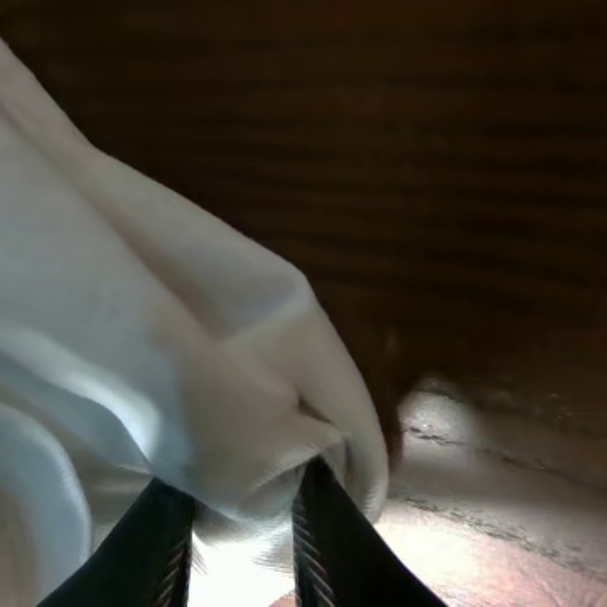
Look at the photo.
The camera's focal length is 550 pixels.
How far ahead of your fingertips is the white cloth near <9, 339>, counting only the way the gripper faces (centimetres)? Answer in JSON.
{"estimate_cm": 1.4}
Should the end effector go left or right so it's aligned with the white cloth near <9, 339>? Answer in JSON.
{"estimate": "left"}
